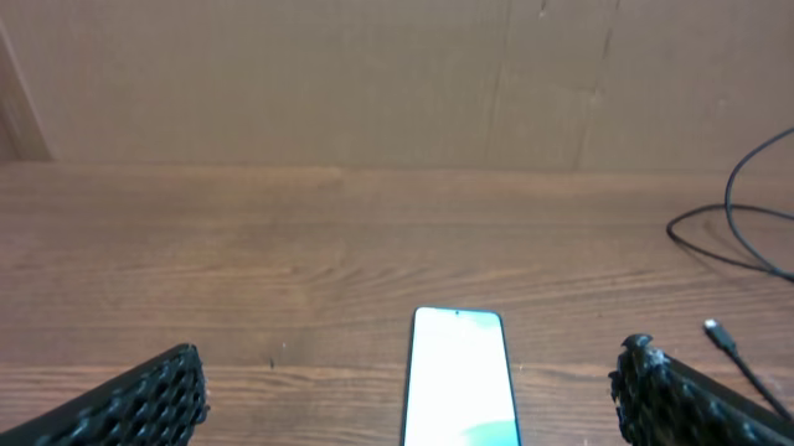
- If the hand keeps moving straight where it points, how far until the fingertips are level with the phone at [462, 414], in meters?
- That'd be 0.115 meters.
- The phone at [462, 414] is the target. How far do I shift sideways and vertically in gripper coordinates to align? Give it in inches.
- Move 1.7 inches to the right and 6.4 inches down.
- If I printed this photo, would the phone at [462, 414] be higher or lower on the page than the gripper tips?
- In the photo, the phone at [462, 414] appears lower than the gripper tips.
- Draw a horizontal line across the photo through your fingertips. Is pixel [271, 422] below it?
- Yes.
